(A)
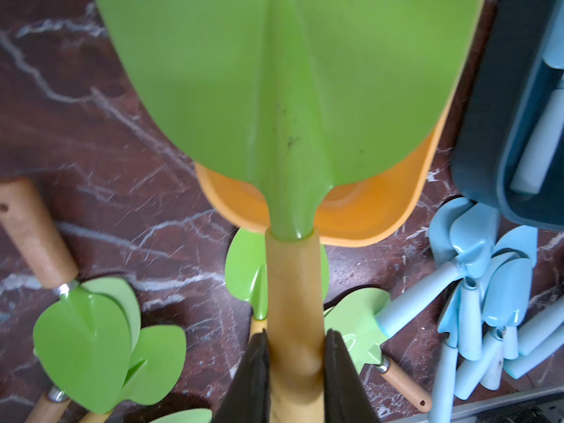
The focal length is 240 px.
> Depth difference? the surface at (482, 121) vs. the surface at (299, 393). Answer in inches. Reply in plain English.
Roughly 5 in.
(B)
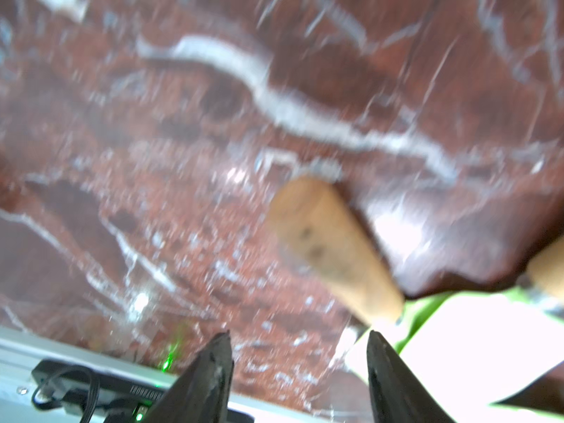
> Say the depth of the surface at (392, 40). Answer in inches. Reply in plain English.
Roughly 3 in.
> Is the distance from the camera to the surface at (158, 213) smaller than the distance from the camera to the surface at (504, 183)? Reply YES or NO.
NO
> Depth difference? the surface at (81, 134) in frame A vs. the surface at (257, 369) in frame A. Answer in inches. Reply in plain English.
Looks like 5 in.
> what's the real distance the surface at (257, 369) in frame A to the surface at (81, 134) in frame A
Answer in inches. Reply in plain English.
Around 8 in.
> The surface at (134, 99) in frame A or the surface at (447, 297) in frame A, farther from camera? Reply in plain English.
Farther: the surface at (447, 297) in frame A
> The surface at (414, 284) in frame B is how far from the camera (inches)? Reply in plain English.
It's roughly 5 in from the lens.
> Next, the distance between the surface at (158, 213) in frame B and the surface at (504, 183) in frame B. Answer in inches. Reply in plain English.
roughly 6 in
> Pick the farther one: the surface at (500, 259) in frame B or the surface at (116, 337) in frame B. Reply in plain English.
The surface at (116, 337) in frame B sits farther back.
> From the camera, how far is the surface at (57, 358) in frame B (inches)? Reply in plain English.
Estimated at 9 in.
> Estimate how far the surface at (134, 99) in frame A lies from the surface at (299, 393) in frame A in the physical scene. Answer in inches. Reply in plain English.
The distance is about 8 in.
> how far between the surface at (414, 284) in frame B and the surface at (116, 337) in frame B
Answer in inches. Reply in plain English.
Roughly 8 in in a straight line.
